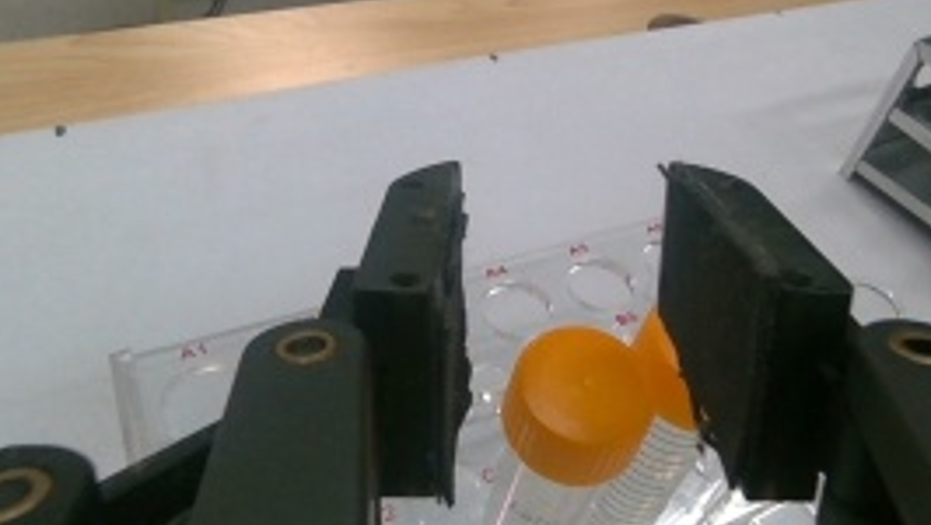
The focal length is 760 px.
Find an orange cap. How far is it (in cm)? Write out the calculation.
Pixel: (575, 404)
Endpoints: (542, 475), (611, 337)
Size in pixels = √((611 - 542)² + (475 - 337)²) = 154 px
Real size ≈ 2.2 cm
Depth = focal length × real size / size in pixels = 760 × 2.2 / 154 = 10.9 cm
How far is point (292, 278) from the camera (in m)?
0.27
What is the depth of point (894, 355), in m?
0.07
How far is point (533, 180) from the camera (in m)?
0.32
